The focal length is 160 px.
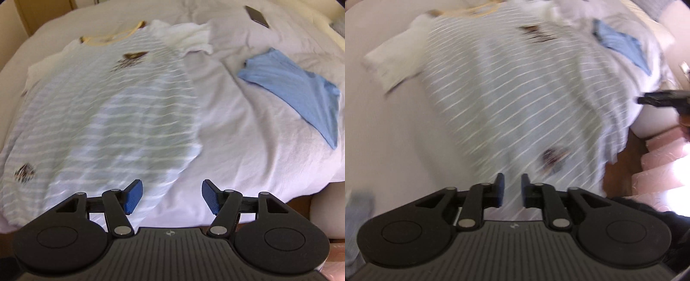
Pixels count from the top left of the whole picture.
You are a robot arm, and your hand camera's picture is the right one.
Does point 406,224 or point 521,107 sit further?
point 521,107

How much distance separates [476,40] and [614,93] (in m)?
0.361

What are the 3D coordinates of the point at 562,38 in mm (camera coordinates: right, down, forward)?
(133, -295, 387)

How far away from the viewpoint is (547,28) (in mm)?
400

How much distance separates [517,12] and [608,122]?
17.16 inches

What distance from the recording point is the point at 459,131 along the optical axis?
0.232 meters

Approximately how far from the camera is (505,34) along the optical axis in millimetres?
346

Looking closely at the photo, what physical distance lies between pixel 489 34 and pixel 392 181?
0.376 meters

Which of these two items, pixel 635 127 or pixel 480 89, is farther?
pixel 635 127

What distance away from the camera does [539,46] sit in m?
0.347

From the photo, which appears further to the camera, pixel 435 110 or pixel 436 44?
pixel 436 44

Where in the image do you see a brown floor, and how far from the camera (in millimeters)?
(623, 168), 948 millimeters

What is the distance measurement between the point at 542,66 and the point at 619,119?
22.0cm

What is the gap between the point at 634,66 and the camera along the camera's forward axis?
0.454 m

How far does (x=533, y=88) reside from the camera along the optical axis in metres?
0.286

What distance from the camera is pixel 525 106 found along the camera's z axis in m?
0.269

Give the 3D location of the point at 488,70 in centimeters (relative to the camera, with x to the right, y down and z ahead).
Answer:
(-5.2, -13.1, 27.9)

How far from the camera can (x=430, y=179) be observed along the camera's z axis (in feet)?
0.659
